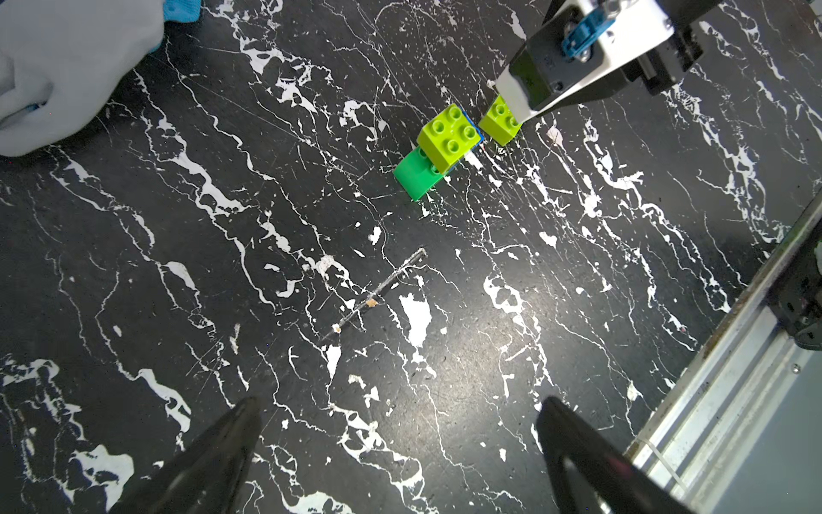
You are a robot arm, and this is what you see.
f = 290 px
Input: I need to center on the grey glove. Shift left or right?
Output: left
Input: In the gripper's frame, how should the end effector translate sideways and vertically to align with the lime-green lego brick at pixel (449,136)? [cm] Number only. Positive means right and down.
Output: [3.3, -6.5]
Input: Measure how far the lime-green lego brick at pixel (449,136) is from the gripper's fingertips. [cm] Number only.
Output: 16.8
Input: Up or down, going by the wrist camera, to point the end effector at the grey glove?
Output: up
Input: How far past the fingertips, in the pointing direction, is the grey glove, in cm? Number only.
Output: 16.8
